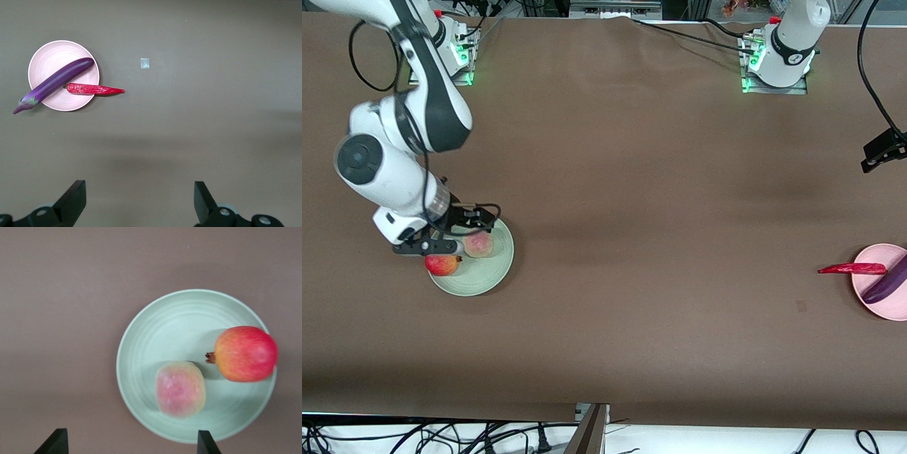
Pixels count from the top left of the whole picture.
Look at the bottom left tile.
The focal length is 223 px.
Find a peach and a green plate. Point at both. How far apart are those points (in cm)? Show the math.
Peach: pixel (180, 388), depth ≈ 28.8 cm
Green plate: pixel (159, 335), depth ≈ 34.1 cm
Difference across the image ≈ 7.7 cm
Depth difference = 34.1 − 28.8 = 5.3 cm
Distance = √(difference across the image² + depth difference²) = √(7.7² + 5.3²) = 9.3 cm
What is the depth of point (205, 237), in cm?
31.8
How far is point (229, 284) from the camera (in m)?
0.324
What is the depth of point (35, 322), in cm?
36.7
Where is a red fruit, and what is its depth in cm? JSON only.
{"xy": [245, 354], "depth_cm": 27.0}
